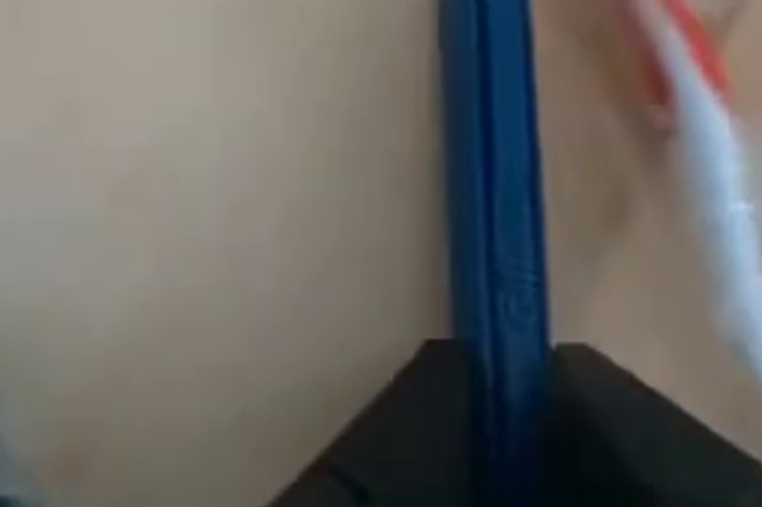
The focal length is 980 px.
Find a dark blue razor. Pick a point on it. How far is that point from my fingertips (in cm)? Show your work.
Where the fingertips would meet: at (528, 379), depth: about 10.9 cm
Dark blue razor: at (490, 181), depth: about 11.1 cm
Forward = object depth - fingertip depth = 11.1 - 10.9 = 0.2 cm
Right of the fingertips: about -0.4 cm
Down from the fingertips: about -2.2 cm
Total distance = sqrt(forward^2 + right^2 + down^2) = sqrt(0.2^2 + (-0.4)^2 + (-2.2)^2) = 2.2 cm
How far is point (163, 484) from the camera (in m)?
0.101
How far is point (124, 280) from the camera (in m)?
0.103
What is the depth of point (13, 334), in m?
0.098
